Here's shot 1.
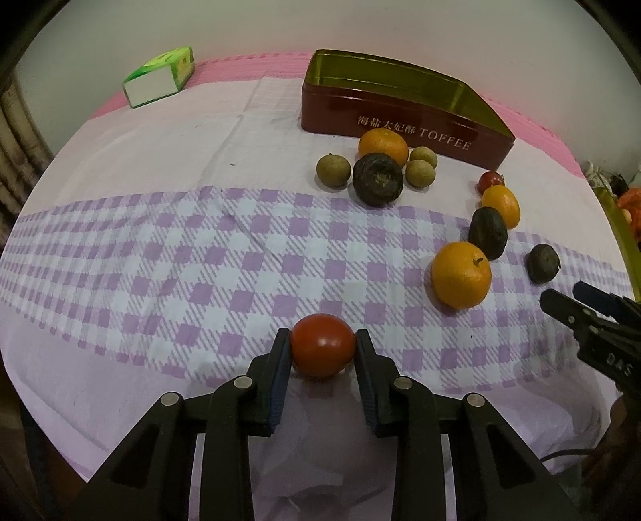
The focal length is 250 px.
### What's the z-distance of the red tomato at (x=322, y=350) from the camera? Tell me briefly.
Maybe 10.3 cm.

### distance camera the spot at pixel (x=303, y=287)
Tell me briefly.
Somewhere near 14.5 cm.

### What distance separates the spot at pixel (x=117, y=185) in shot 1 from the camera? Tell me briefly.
Roughly 17.5 cm.

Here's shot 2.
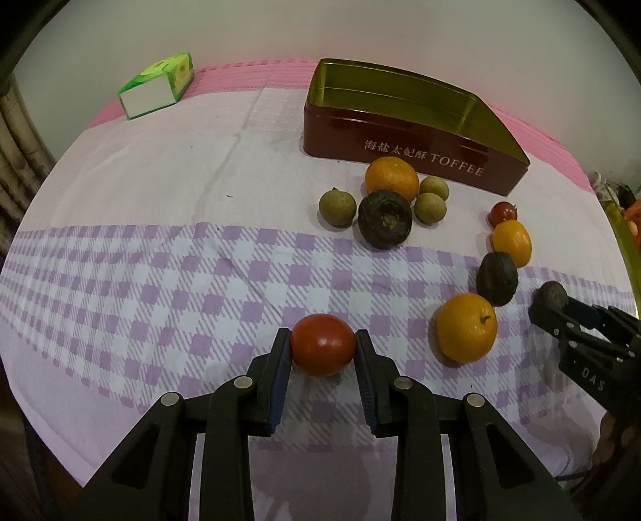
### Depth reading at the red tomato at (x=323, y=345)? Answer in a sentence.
I'd say 10.3 cm.

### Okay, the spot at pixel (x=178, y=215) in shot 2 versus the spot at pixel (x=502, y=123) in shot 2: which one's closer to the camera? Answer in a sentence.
It's the spot at pixel (x=178, y=215) in shot 2.

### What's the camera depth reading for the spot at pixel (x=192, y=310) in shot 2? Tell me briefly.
14.0 cm, roughly.

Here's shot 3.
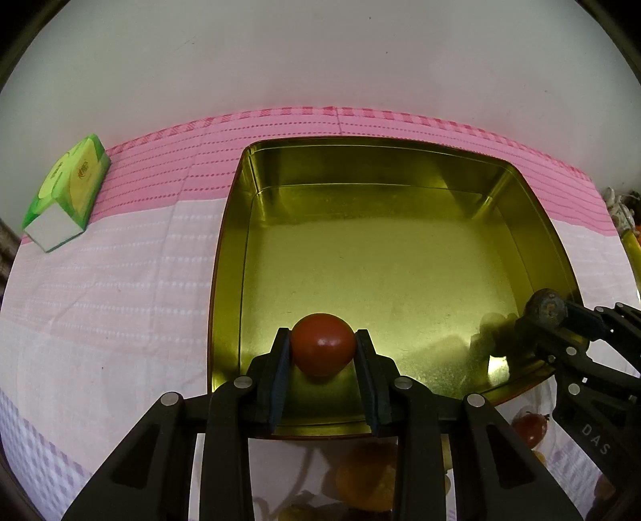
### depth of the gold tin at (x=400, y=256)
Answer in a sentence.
The depth is 17.0 cm.

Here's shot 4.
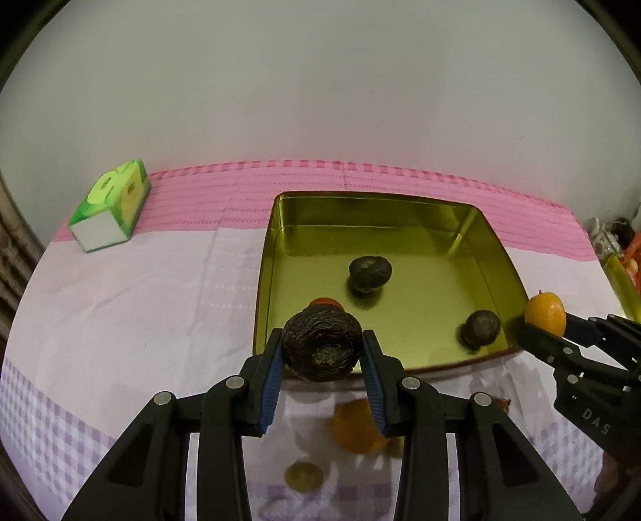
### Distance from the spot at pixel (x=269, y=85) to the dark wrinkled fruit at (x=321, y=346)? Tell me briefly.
About 34.7 cm apart.

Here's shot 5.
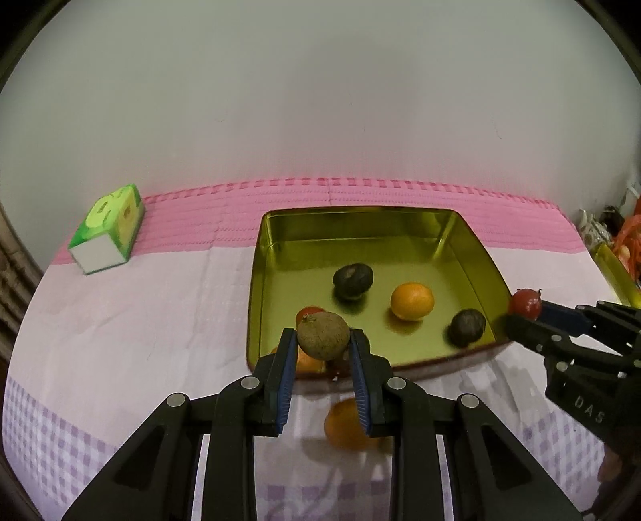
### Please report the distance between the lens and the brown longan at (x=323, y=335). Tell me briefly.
Maybe 11.1 cm.

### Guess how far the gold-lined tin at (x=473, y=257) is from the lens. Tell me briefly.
Roughly 24.8 cm.

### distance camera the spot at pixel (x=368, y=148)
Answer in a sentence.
The camera is 35.9 cm from the spot at pixel (x=368, y=148).

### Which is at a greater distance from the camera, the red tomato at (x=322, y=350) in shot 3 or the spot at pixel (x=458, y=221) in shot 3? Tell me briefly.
The spot at pixel (x=458, y=221) in shot 3.

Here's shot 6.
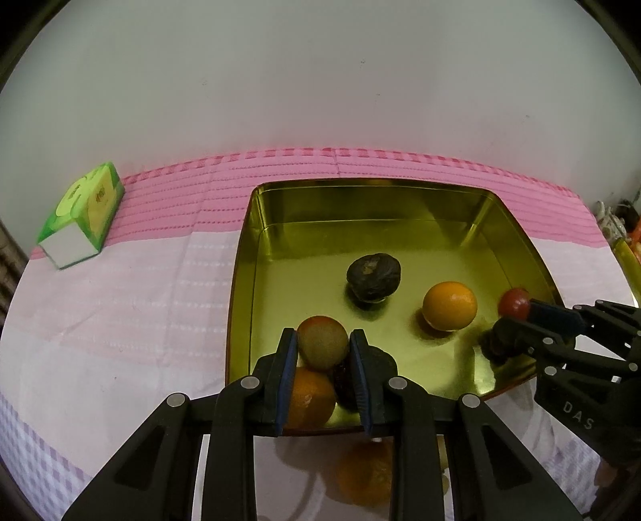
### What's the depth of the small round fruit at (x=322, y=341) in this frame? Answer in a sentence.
The small round fruit at (x=322, y=341) sits about 11.3 cm away.

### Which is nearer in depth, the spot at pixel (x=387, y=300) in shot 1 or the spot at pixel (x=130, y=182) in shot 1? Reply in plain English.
The spot at pixel (x=387, y=300) in shot 1, by the look of it.

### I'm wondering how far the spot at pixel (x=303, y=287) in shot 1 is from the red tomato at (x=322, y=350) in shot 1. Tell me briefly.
~5.0 cm

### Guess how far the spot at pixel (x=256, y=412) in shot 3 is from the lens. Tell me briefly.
Close to 6.7 cm.

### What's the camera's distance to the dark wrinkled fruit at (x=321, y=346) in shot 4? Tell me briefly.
Close to 10.4 cm.

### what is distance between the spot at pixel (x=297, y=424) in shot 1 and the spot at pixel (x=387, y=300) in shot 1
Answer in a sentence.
That's roughly 8.8 cm.

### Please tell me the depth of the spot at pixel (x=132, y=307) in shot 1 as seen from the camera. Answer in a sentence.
I'd estimate 12.9 cm.

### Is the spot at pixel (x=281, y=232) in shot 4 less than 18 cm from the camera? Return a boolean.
False

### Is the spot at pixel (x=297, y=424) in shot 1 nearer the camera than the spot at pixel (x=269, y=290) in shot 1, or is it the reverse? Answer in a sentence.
I'd say the spot at pixel (x=297, y=424) in shot 1.

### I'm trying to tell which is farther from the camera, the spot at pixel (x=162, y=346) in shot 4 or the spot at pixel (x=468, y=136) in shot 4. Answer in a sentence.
The spot at pixel (x=468, y=136) in shot 4 is further away.

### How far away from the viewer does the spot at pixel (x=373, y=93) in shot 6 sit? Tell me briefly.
Approximately 25.5 cm.

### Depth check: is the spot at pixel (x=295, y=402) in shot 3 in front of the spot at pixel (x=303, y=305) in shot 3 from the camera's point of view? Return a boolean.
True

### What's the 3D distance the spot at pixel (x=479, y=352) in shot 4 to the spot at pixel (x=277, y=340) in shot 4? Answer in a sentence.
It comes to 19.8 cm.

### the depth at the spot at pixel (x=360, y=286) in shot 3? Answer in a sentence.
That's 15.9 cm.

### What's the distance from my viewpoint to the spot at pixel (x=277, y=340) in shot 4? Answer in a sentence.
I'd say 10.6 cm.

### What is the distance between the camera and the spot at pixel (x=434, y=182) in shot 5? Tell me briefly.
Maybe 40.3 cm.

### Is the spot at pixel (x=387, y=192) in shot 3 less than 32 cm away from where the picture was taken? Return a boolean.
True

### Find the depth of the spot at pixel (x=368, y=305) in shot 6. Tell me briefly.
Somewhere near 18.1 cm.

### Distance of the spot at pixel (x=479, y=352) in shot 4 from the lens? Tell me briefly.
19.4 cm from the camera.

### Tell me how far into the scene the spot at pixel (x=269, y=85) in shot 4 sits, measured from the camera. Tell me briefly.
Roughly 27.1 cm.

